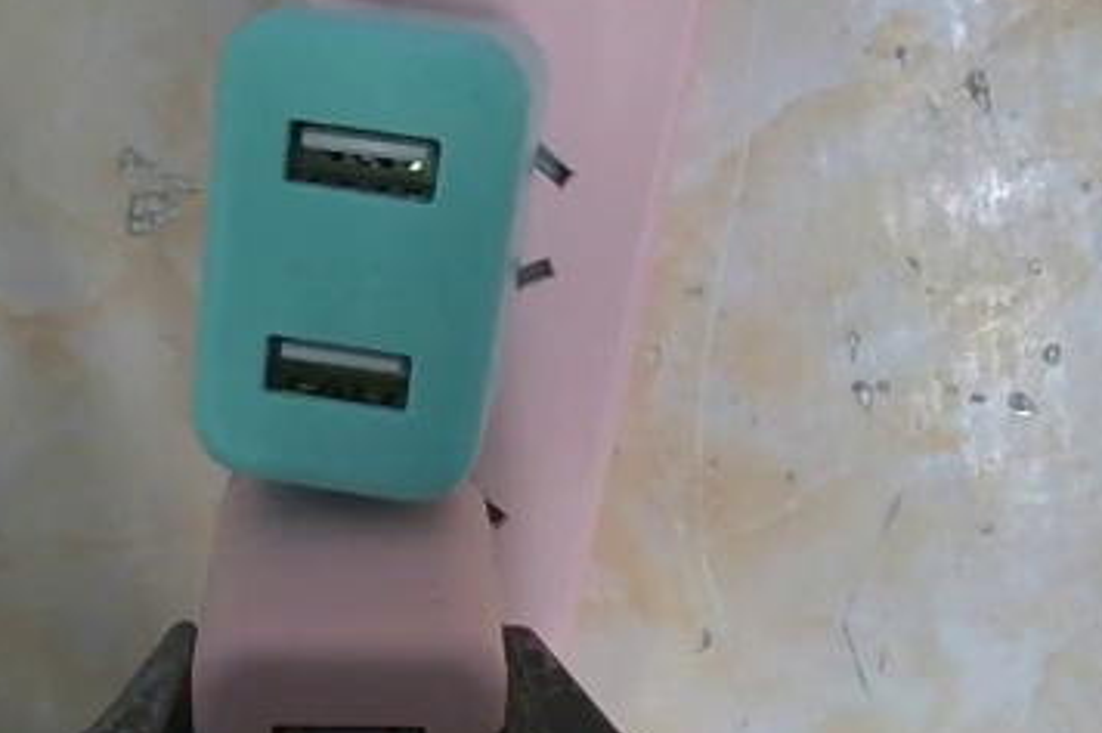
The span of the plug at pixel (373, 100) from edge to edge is 2.5 cm.
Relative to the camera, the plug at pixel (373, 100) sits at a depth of 10.6 cm.
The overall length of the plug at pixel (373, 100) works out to 4.0 cm.
